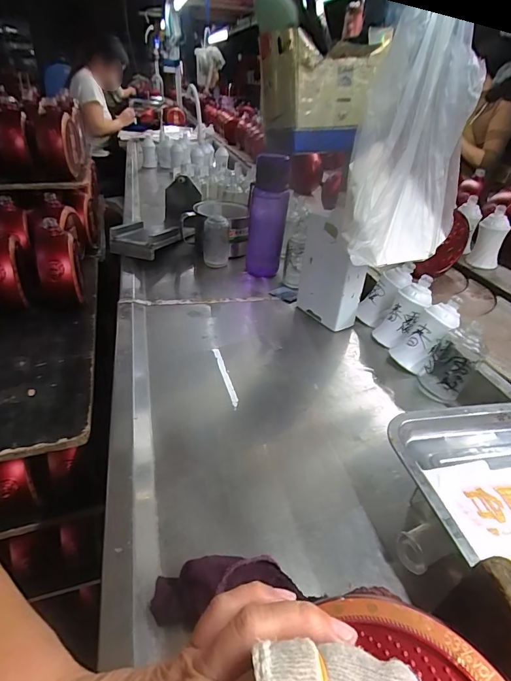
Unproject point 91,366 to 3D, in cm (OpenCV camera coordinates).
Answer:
(-25.3, 4.1, 60.3)

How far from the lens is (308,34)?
0.50 meters

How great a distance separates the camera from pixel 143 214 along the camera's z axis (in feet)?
3.68

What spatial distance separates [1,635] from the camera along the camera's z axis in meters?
0.19

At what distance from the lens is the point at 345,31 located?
57.1 centimetres

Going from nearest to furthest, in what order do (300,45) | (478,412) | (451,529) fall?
(451,529) < (478,412) < (300,45)

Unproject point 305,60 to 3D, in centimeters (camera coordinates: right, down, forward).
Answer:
(6.2, -35.0, 48.9)

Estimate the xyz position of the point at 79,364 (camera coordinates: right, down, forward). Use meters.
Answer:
(-0.272, 0.037, 0.605)

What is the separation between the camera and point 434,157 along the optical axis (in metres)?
0.47

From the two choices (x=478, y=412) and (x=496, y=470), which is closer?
(x=496, y=470)

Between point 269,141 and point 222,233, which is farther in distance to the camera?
point 222,233

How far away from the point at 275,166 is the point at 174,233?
0.26 metres

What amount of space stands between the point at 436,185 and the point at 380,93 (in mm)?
129

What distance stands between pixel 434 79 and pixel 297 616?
49.0cm

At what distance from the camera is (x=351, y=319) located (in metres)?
0.64

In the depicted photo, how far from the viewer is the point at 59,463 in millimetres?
538

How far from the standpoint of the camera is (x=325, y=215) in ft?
2.02

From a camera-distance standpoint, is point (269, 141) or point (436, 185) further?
point (269, 141)

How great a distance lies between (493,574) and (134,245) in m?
0.77

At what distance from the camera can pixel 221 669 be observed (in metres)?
0.16

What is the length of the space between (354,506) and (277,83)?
27.26 inches

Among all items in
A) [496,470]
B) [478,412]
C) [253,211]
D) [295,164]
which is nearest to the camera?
[496,470]

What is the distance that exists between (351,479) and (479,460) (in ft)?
1.26
